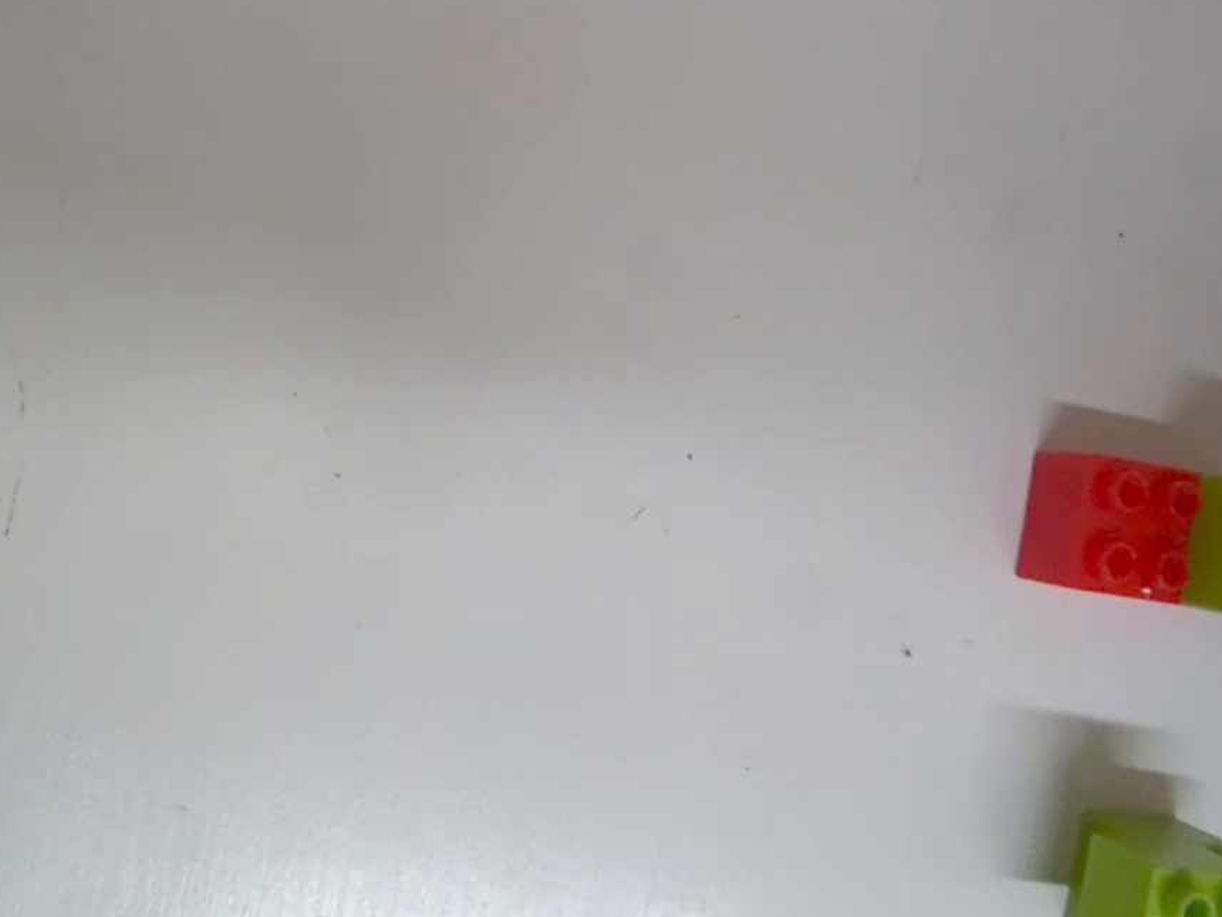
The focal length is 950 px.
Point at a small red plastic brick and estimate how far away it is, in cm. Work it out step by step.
Location: (1110, 515)
Endpoints: (1099, 591), (1120, 460)
Size in the image = √((1120 - 1099)² + (591 - 460)²) = 133 px
Actual size ≈ 3.1 cm
Distance = focal length × actual size / size in the image = 950 × 3.1 / 133 = 22.1 cm
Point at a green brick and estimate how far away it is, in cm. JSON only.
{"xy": [1167, 906], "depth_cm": 23.2}
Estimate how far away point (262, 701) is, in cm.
21.6
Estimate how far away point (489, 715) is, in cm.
22.7
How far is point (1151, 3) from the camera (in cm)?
24.9
